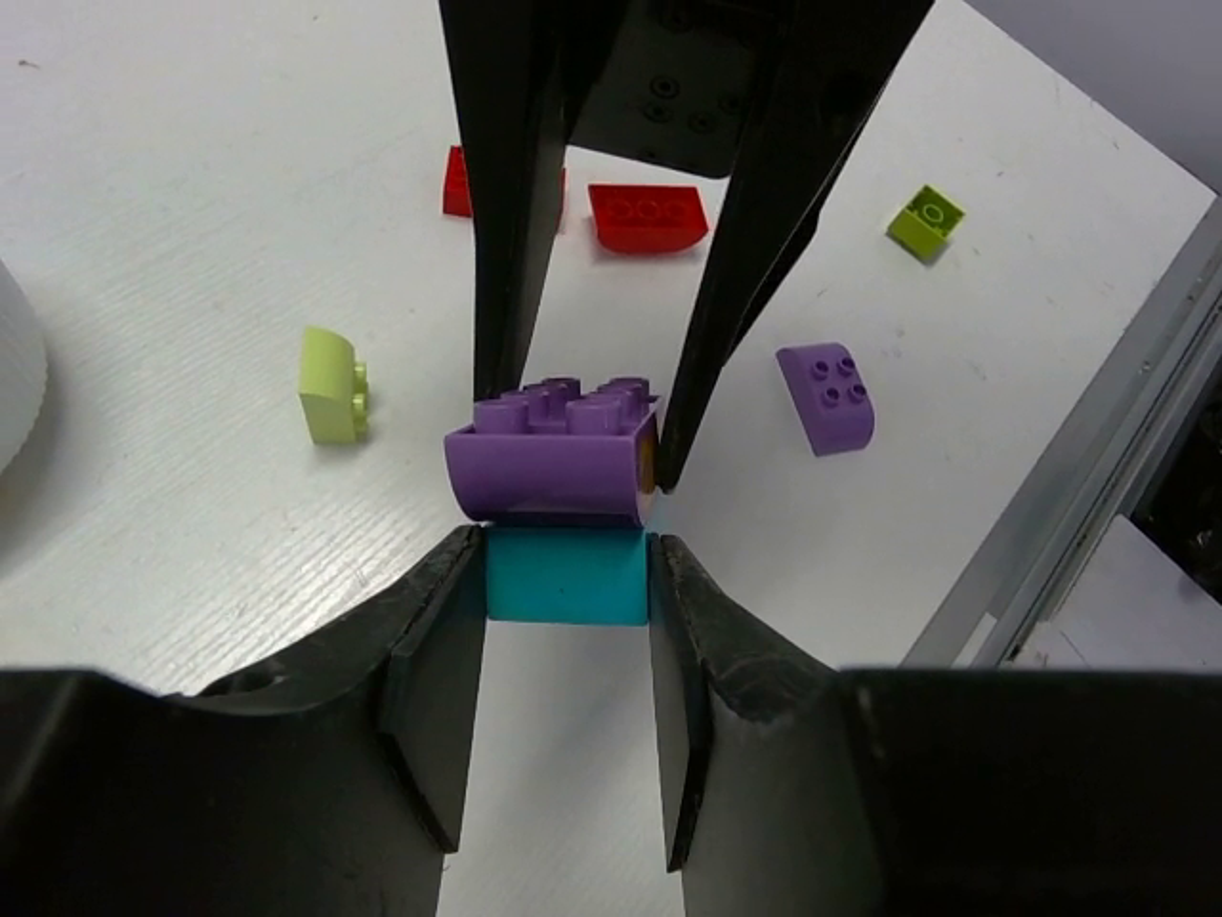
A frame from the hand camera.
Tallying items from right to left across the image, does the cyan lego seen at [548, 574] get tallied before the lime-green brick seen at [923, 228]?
No
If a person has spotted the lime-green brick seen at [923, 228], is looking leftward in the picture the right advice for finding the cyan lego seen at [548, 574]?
Yes
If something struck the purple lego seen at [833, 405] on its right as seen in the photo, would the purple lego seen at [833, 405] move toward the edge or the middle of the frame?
The middle
